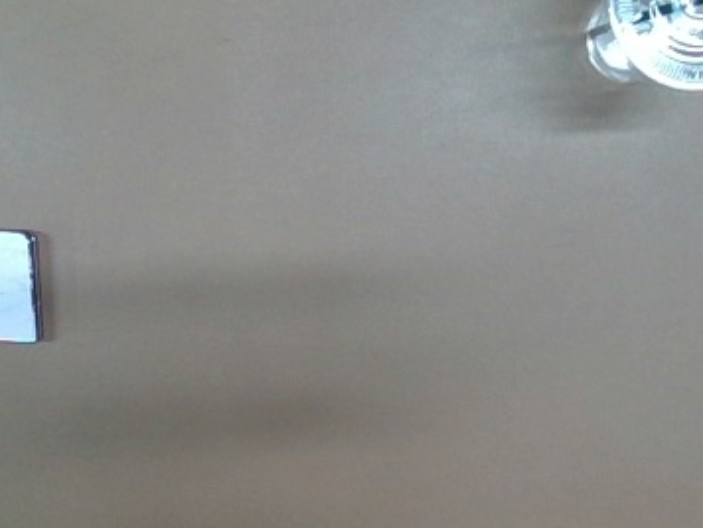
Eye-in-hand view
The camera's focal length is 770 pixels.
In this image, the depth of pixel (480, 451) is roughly 59.1 cm.
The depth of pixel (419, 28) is 55.7 cm.
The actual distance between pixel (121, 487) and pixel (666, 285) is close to 45.9 cm.
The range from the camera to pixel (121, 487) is 61.8 cm.
